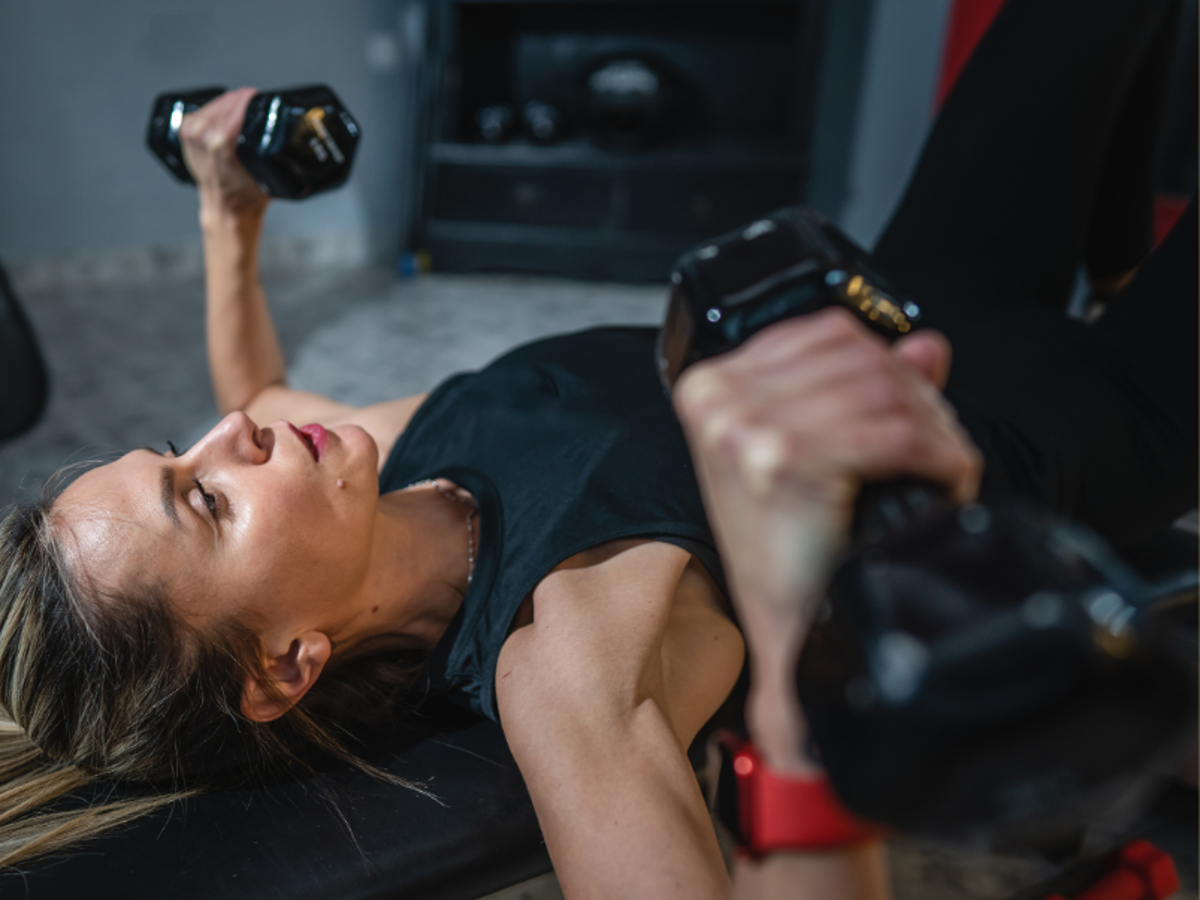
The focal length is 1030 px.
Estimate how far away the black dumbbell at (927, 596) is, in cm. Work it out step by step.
Opposite edges: (674, 267), (1176, 765)
Real size ≈ 31.9 cm
Size in the image = √((1176 - 674)² + (765 - 267)²) = 707 px
Depth = focal length · real size / size in the image = 1030 · 31.9 / 707 = 46.5 cm
